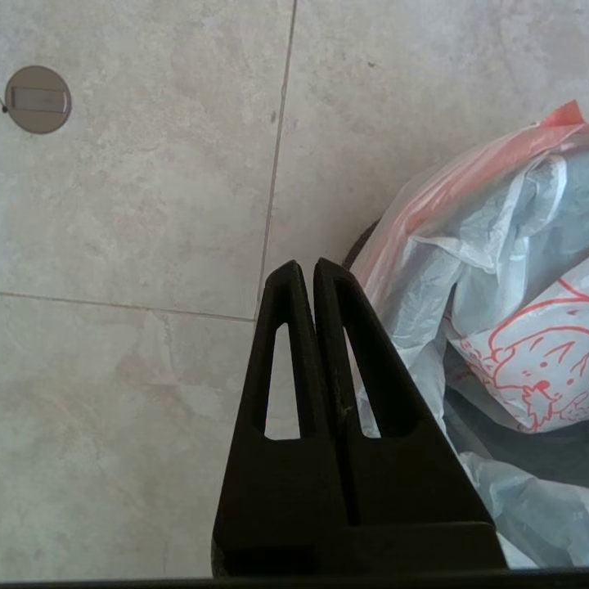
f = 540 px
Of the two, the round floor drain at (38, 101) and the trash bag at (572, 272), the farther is the round floor drain.
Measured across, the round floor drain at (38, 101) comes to 59 millimeters.
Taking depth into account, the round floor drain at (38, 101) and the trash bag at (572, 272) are 458 millimeters apart.
